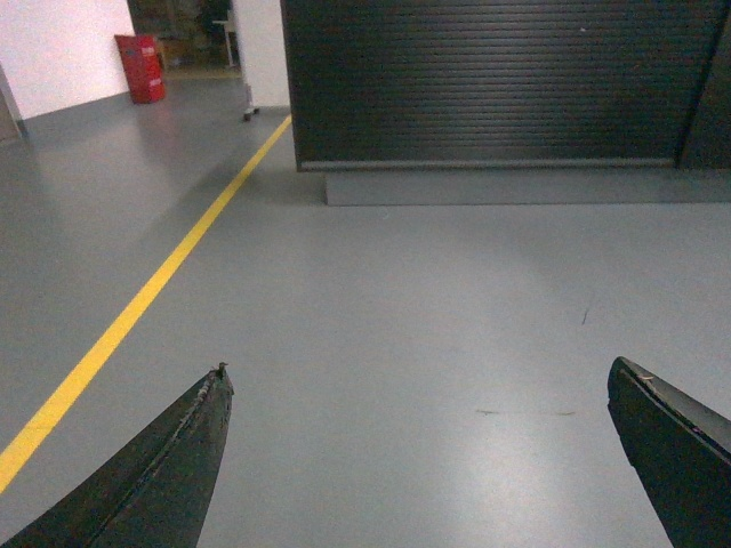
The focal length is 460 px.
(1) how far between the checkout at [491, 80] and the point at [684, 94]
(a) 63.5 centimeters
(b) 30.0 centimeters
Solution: a
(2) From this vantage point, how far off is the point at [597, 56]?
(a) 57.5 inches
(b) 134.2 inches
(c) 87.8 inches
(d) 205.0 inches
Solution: a
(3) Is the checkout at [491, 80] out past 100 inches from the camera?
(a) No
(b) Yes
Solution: a
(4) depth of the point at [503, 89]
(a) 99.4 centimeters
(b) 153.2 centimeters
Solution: b
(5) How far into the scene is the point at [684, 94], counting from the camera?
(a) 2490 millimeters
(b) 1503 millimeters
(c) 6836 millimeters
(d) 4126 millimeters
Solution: b
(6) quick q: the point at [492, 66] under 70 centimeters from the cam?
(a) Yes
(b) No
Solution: b
